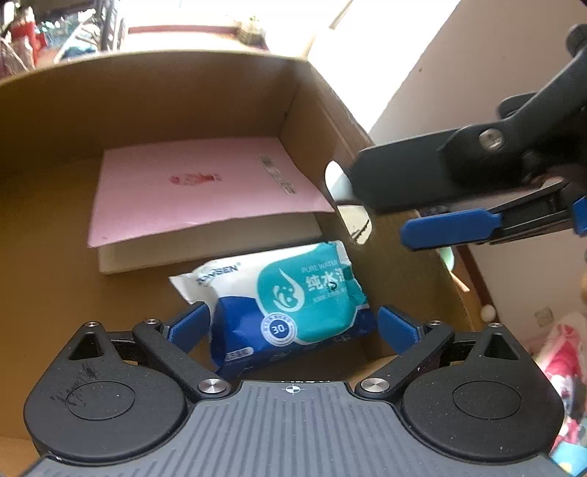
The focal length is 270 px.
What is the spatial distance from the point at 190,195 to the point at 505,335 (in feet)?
0.689

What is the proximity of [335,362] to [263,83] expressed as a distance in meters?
0.231

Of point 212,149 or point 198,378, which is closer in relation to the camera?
point 198,378

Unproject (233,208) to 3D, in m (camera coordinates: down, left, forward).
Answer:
(-0.023, 0.045, 0.200)

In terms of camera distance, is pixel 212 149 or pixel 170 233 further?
pixel 212 149

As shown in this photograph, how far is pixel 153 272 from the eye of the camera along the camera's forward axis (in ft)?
0.584

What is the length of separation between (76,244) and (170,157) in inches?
4.34

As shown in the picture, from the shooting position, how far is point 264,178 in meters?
0.238

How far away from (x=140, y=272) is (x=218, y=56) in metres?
0.166

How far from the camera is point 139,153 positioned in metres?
0.205

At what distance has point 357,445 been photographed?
0.041 meters

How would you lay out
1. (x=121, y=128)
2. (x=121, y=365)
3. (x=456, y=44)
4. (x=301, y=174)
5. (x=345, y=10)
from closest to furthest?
1. (x=121, y=365)
2. (x=121, y=128)
3. (x=301, y=174)
4. (x=456, y=44)
5. (x=345, y=10)

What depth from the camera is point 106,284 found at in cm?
15.9

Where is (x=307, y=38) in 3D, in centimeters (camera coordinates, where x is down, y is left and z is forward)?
(-104.9, -6.9, 116.1)

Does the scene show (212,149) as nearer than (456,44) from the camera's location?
Yes

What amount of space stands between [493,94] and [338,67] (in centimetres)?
71.6

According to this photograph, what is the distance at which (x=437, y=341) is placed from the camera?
0.258 ft

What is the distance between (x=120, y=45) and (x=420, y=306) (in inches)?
61.79

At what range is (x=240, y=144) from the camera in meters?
0.251

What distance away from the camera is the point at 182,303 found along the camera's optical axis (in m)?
0.174

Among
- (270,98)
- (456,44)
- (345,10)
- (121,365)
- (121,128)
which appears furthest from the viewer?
(345,10)

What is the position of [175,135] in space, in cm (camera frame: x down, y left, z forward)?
(-9.1, 10.4, 21.4)

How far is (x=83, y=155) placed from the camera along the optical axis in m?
0.178
